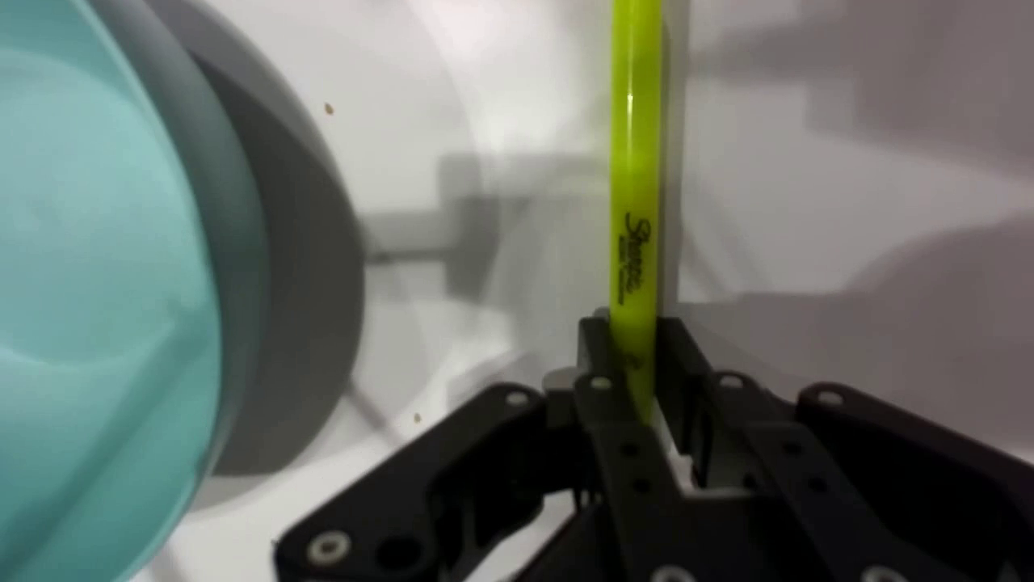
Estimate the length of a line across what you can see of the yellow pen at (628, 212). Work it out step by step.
Real size ≈ 1.3 cm
Edge pixels: (610, 212), (661, 212)
Size in pixels = 661 - 610 = 51 px
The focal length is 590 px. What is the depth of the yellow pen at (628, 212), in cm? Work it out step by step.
Depth = focal length × real size / size in pixels = 590 × 1.3 / 51 = 15.0 cm
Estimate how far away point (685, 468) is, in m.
0.181
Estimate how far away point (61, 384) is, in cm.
18.4
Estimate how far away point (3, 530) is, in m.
0.163
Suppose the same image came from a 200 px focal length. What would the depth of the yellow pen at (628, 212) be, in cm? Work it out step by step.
Depth = focal length × real size / size in pixels = 200 × 1.3 / 51 = 5.1 cm
